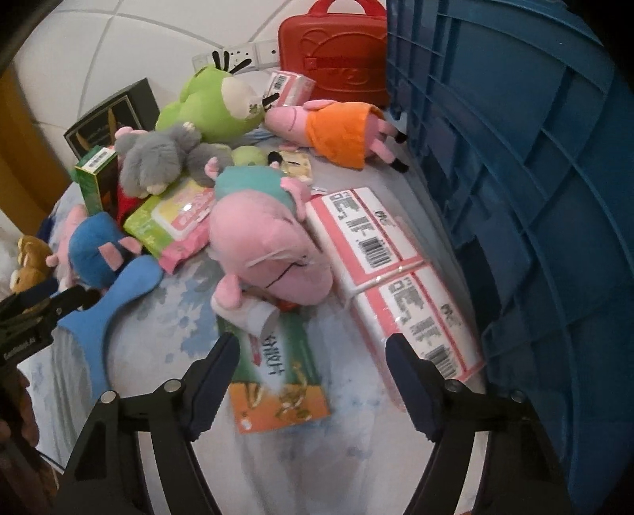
Looking through the camera, pixel (479, 205) is about 146 millimetres away.
From the camera's viewpoint, the farther of pixel (233, 184) and the green-orange box at (277, 380) is pixel (233, 184).
The camera's distance to pixel (321, 263) comes out to 207 millimetres.
Along the camera's viewing axis, pixel (262, 278) is 187 millimetres out.
